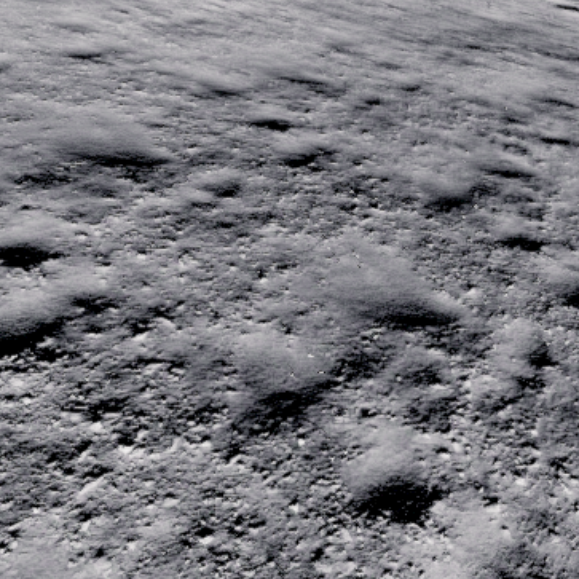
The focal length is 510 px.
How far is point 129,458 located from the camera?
13.0 feet

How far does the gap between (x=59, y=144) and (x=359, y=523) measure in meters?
5.63

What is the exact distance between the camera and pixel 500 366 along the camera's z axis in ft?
16.2

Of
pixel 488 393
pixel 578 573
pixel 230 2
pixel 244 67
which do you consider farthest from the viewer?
pixel 230 2

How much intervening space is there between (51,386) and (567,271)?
579 centimetres

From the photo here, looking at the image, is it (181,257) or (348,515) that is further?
(181,257)

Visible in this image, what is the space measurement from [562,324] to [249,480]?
3844mm

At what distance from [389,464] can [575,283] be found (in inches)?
146

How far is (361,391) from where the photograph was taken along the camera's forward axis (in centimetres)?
456

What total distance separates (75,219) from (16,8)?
5.84 metres

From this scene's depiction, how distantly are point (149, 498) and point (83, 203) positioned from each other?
3.46 meters

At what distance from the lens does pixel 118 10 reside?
32.8ft

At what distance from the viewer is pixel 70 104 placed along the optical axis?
291 inches

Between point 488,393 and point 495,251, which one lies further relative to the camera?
point 495,251

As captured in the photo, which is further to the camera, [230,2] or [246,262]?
[230,2]

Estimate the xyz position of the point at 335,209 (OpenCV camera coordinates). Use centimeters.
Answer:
(62, -103, 648)

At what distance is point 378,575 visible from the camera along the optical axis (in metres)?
3.53

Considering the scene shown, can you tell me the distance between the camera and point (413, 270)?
5812mm

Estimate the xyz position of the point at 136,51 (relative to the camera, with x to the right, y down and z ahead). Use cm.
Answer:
(-255, -408, 895)

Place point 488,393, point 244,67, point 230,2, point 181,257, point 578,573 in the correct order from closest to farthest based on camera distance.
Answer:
point 578,573 < point 488,393 < point 181,257 < point 244,67 < point 230,2

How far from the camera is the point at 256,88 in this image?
8.67 metres

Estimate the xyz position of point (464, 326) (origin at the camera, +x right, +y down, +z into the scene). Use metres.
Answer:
(1.89, 0.39, 5.27)

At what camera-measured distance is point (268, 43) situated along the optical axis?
402 inches
